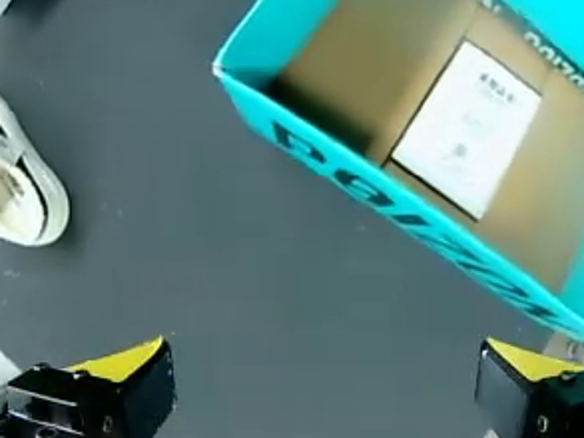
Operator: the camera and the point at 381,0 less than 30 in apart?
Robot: Yes.
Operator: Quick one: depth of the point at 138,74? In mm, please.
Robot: 413 mm.
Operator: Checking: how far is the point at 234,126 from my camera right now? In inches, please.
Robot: 16.2 in.
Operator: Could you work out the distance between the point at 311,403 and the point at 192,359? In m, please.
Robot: 0.132 m.
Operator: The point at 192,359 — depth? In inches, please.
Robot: 16.3 in.
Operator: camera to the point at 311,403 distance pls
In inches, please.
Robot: 16.2 in.
